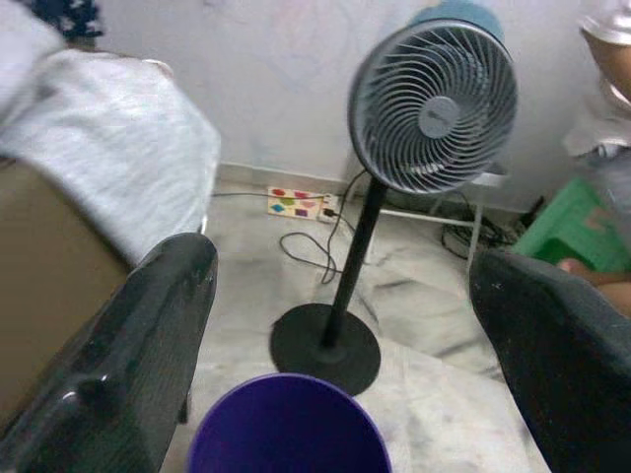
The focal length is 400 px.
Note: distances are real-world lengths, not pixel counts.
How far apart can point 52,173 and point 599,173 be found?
110.9 cm

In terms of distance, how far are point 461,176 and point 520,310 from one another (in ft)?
2.059

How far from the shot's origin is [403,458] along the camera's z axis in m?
0.877

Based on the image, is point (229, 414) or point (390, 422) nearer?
point (229, 414)

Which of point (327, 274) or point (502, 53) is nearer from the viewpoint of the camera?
point (502, 53)

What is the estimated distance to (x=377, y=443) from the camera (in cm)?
59.4

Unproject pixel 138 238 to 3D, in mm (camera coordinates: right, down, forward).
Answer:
(-118, 0, 260)

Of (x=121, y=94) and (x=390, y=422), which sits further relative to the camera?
(x=390, y=422)

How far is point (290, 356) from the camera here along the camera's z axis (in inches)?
38.96

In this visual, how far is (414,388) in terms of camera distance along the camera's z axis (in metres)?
1.033

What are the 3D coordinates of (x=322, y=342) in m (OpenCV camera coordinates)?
(0.008, 0.270, 1.039)

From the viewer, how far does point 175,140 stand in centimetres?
29.6

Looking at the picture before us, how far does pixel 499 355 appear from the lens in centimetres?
8.9

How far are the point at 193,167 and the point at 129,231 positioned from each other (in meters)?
0.081

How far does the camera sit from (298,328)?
1.064 m

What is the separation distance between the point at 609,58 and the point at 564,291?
112.0 centimetres

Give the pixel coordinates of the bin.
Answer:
(287, 425)

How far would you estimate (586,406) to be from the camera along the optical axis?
0.205 feet
